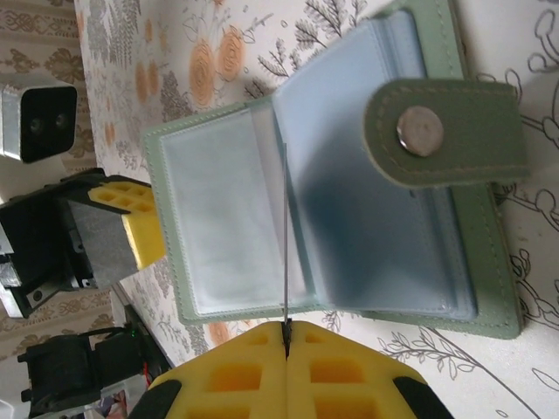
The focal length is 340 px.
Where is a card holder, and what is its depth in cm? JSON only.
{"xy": [389, 243], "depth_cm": 11.1}
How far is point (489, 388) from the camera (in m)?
0.103
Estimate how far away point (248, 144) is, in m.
0.154
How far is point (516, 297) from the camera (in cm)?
9.2
